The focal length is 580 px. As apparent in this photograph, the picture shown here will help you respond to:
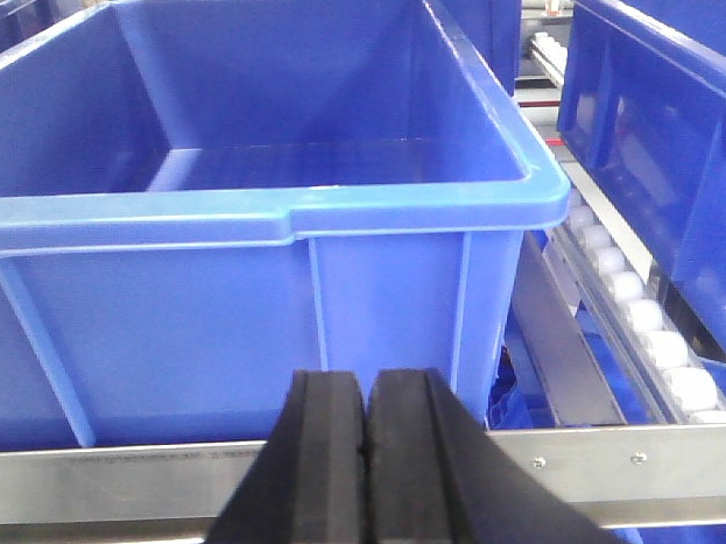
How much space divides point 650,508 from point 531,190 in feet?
0.732

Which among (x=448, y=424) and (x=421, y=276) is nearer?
(x=448, y=424)

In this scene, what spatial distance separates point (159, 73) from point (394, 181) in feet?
0.961

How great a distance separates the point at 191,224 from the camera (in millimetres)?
230

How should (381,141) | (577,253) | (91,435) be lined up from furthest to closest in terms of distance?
1. (381,141)
2. (577,253)
3. (91,435)

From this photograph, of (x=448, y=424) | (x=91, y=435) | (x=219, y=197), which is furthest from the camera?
(x=91, y=435)

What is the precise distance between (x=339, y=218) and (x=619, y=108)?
0.404 m

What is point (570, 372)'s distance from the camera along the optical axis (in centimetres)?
36.1

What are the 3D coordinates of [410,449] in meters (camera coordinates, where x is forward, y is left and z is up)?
(0.088, -0.007, -0.027)

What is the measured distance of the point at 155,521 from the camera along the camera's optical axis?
12.83 inches

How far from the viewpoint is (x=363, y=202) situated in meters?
0.234

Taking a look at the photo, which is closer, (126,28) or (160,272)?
(160,272)

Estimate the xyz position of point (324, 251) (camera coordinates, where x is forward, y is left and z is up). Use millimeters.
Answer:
(247, 17, 9)

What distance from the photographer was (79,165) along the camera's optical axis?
1.667 ft

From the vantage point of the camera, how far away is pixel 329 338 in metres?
0.279

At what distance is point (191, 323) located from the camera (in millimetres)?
268

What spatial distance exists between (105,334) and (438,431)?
222 mm

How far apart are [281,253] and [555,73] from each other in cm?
92.8

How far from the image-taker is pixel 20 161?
417 millimetres

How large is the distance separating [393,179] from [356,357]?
0.355 metres

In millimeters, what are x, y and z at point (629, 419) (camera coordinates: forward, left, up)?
(337, -153, -85)

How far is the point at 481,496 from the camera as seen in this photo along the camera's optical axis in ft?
0.244

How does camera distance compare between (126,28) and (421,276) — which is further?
(126,28)
